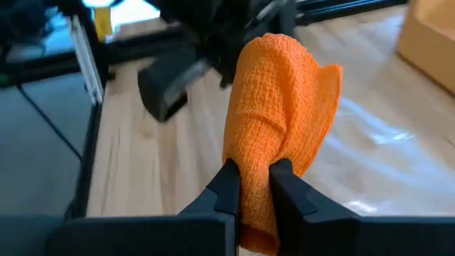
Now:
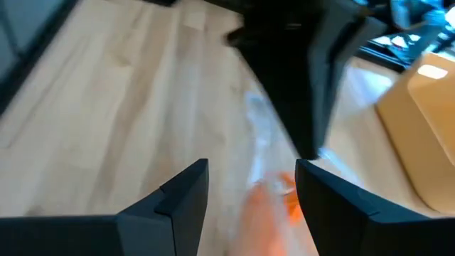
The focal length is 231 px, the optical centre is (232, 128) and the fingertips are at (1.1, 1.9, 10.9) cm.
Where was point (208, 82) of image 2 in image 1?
[220, 116]
